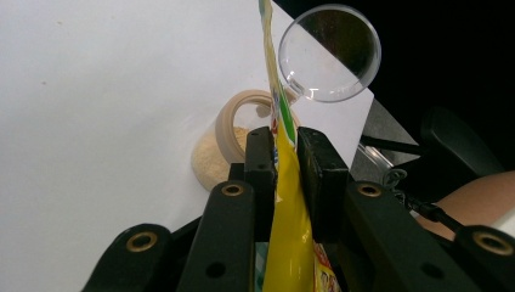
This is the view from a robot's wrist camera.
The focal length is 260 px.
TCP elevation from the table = 7.0in
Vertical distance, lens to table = 10.4in
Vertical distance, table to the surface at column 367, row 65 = 6.2in
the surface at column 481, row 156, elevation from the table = 3.9in
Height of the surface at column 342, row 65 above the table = 5.6in
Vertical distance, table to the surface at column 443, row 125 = 3.6in
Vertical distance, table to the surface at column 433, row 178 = 1.5in
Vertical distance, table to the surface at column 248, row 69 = 0.0in
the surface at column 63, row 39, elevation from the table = 0.0in
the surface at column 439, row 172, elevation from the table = 2.2in
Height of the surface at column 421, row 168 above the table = 1.2in
